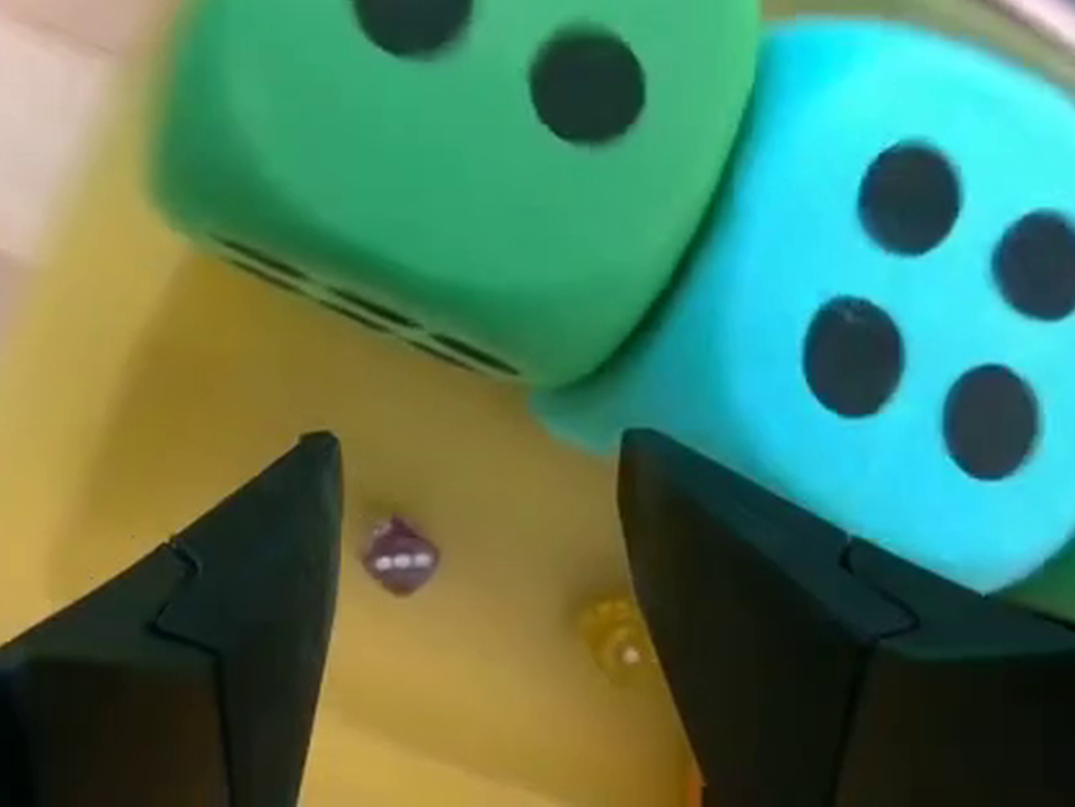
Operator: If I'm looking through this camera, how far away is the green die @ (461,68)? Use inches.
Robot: 4.4 inches
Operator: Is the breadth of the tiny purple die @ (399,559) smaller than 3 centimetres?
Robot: yes
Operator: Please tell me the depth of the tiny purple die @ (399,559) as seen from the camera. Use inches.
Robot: 7.5 inches
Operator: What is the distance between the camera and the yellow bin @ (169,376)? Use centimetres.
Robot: 18.5 centimetres
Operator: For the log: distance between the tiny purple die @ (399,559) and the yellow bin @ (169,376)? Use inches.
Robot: 2.6 inches
